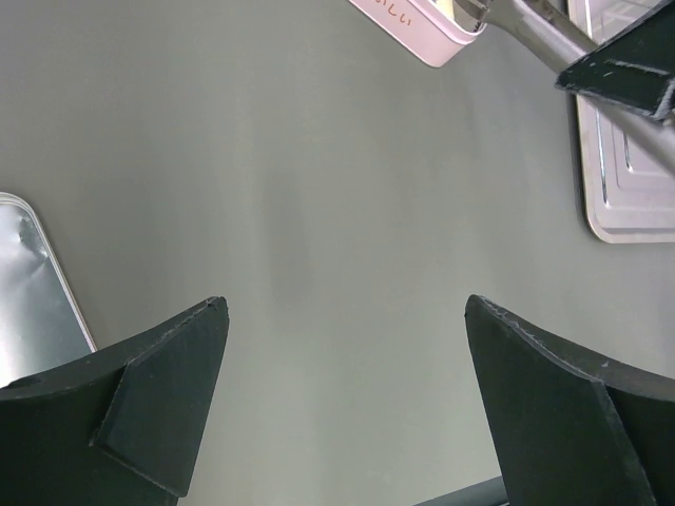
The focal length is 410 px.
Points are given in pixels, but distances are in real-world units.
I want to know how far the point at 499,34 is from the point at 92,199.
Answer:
In the real scene, the point at 499,34 and the point at 92,199 are separated by 42.3 cm, point to point.
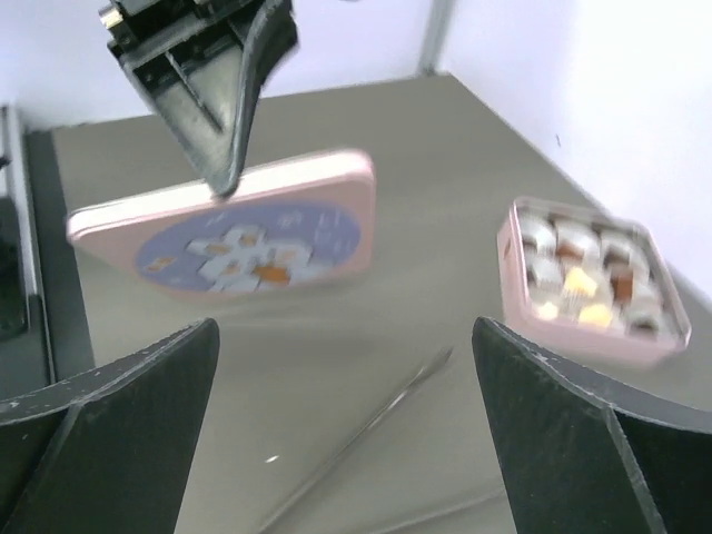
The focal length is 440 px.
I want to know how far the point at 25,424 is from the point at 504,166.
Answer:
In the real scene, the point at 25,424 and the point at 504,166 are separated by 72.3 cm, point to point.
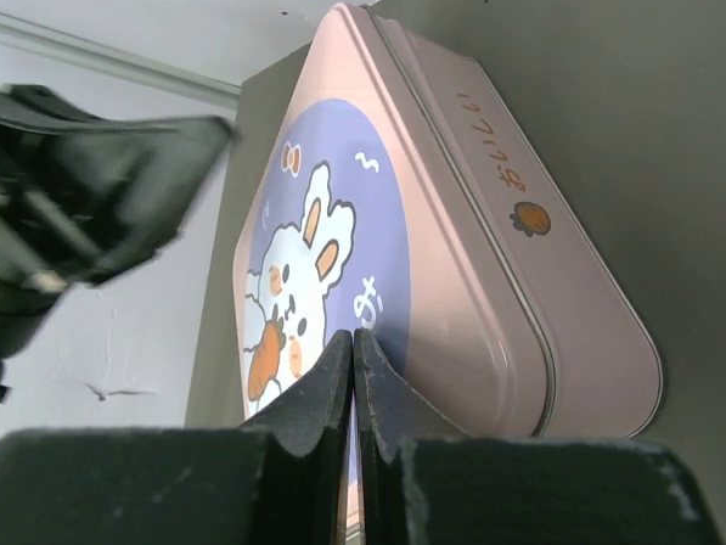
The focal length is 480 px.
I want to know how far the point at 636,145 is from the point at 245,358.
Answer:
In the real scene, the point at 636,145 and the point at 245,358 are separated by 20.4 cm, point to point.
